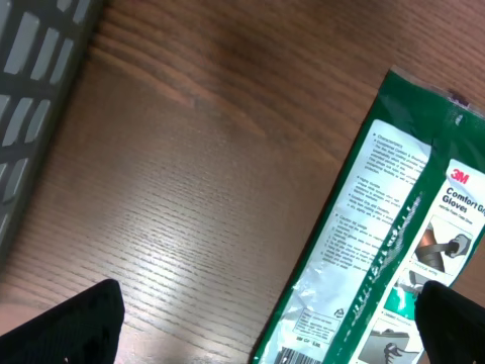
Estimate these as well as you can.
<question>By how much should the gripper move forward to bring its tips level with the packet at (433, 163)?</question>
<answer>approximately 16.9 centimetres</answer>
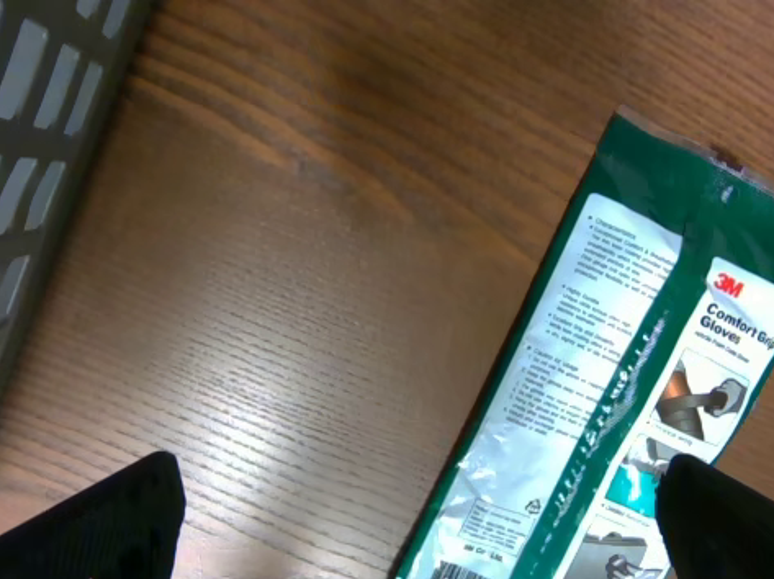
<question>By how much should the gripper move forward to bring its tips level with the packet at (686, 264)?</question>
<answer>approximately 16.9 centimetres</answer>
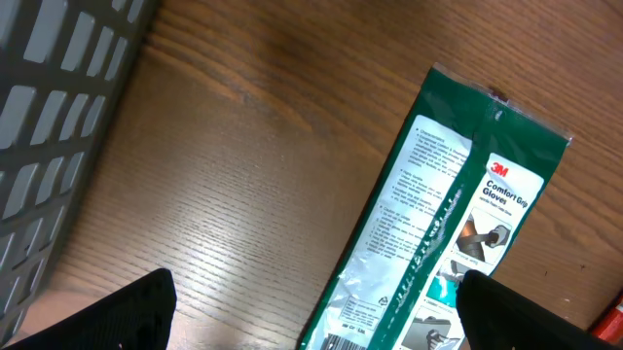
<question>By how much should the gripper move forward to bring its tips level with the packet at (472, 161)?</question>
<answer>approximately 16.8 centimetres</answer>
